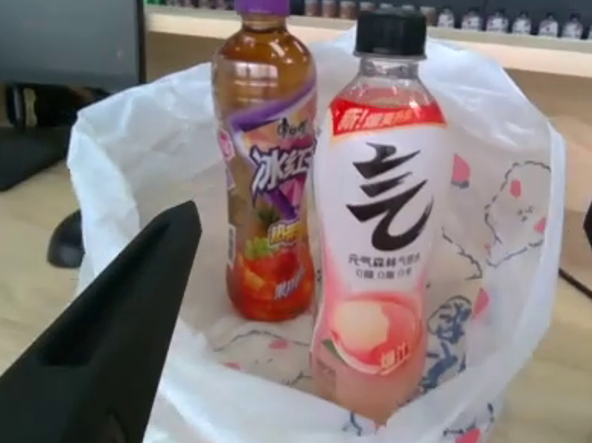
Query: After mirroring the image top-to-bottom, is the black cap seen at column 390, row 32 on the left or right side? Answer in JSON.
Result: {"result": "right"}
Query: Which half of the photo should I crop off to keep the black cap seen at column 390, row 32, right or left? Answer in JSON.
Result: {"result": "left"}
